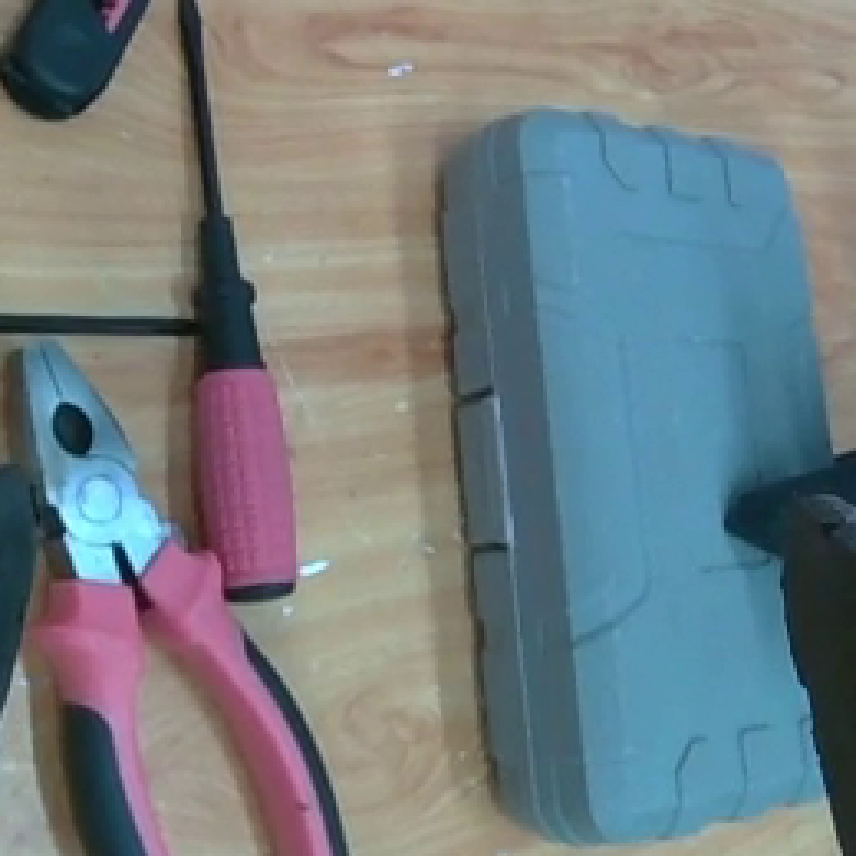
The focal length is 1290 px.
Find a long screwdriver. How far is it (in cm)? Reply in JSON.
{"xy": [238, 426], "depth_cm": 30.9}
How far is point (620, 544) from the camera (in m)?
0.335
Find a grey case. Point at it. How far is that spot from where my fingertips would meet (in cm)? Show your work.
Where the fingertips would meet: pixel (402, 514), depth ≈ 14.9 cm
Grey case: pixel (627, 261), depth ≈ 35.5 cm
Forward = object depth - fingertip depth = 35.5 - 14.9 = 20.6 cm
Right of the fingertips ≈ 6.1 cm
Down from the fingertips ≈ -4.4 cm
Straight-line distance = √(forward² + right² + down²) = √(20.6² + 6.1² + (-4.4)²) = 21.9 cm
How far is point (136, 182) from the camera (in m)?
0.327
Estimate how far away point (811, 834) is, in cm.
42.7
